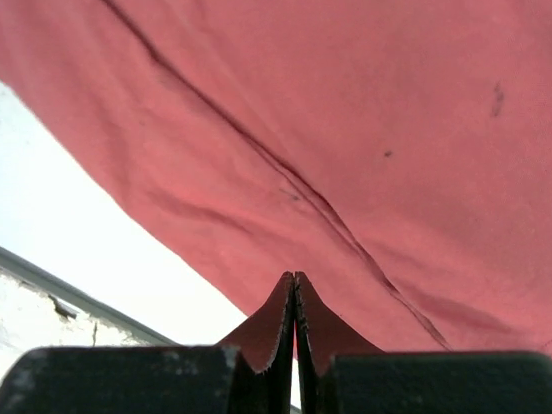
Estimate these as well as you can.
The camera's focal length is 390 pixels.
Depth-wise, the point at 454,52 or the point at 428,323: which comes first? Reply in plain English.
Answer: The point at 454,52, by the look of it.
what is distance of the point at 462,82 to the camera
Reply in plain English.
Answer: Depth: 169 millimeters.
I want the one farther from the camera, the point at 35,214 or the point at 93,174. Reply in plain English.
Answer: The point at 35,214 is the more distant one.
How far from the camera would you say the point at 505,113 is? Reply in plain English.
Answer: Estimated at 168 millimeters.
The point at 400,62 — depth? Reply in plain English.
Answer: About 174 millimeters.
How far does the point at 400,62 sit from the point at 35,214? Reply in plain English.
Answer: 273 millimeters or so.
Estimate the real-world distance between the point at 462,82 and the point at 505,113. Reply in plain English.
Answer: About 23 millimeters apart.
